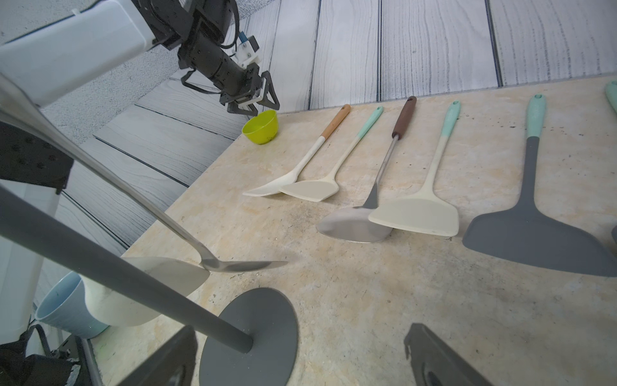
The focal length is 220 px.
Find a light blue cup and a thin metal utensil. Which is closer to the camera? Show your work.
Light blue cup: at (61, 311), depth: about 34.8 cm
Thin metal utensil: at (345, 224), depth: about 29.4 cm
Compare the depths: 29.4 < 34.8
Closer to the camera: thin metal utensil
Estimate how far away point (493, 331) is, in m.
0.190
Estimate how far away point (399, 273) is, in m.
0.253
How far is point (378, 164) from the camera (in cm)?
37.8
